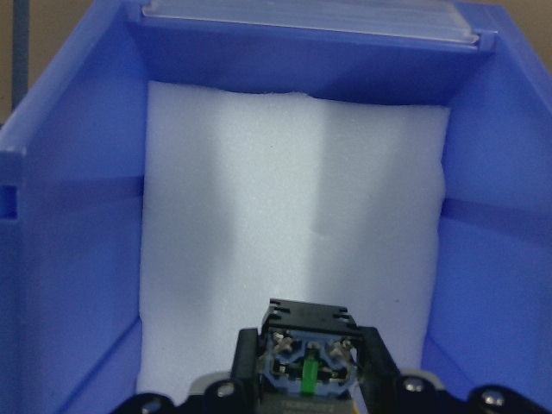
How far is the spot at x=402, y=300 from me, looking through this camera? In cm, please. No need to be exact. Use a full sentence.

The camera is separated from the spot at x=402, y=300 by 24 cm.

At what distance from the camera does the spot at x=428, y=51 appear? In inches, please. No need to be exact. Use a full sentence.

The spot at x=428, y=51 is at a depth of 8 in.

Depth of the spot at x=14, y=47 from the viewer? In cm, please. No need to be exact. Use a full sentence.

The distance from the camera to the spot at x=14, y=47 is 25 cm.

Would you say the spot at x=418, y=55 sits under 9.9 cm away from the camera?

no

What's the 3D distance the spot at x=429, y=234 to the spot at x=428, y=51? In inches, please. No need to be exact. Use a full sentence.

The actual distance between the spot at x=429, y=234 and the spot at x=428, y=51 is close to 4 in.

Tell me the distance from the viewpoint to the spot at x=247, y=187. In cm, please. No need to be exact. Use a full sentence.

Looking through the camera, the spot at x=247, y=187 is about 23 cm away.

